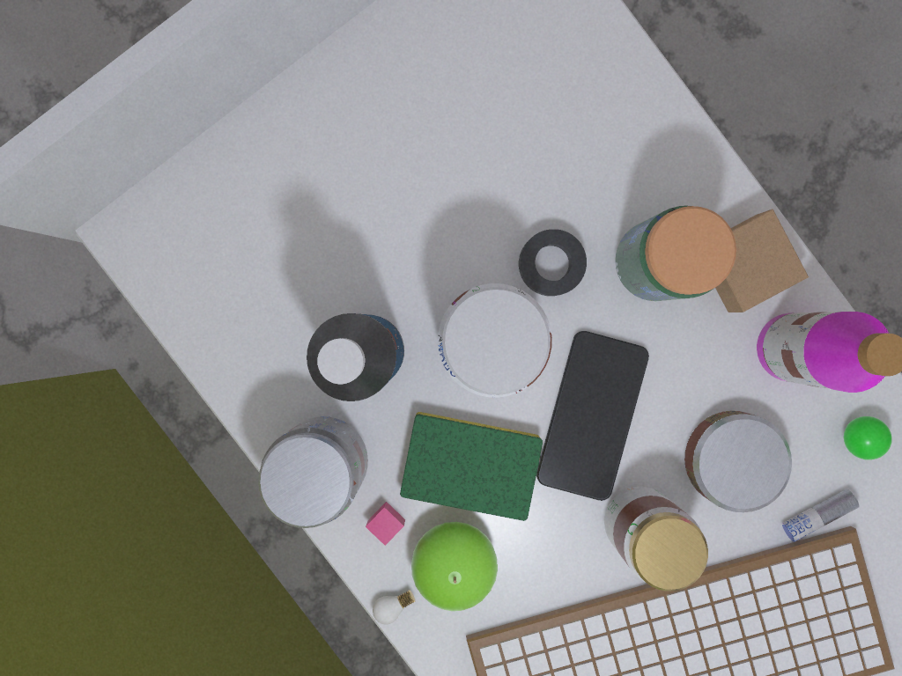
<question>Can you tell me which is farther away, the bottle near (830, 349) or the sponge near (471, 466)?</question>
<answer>The sponge.</answer>
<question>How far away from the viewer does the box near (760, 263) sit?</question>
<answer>0.709 m.</answer>
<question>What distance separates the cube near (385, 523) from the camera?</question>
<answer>0.729 m.</answer>
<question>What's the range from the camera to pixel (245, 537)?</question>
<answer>1.470 m.</answer>
